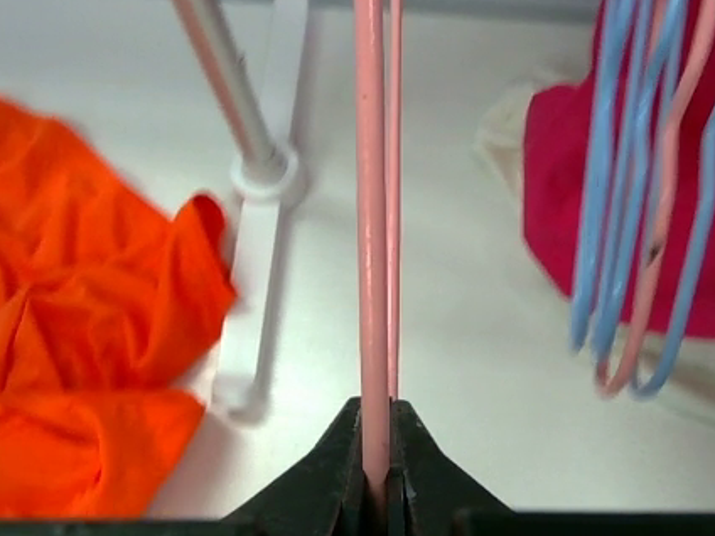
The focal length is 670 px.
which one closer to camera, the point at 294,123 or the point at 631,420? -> point at 631,420
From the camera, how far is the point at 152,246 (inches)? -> 20.6
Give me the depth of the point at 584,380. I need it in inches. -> 17.5
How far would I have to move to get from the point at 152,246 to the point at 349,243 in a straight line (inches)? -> 6.1
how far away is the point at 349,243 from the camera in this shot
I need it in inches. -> 20.2
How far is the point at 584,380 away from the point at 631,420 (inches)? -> 1.6
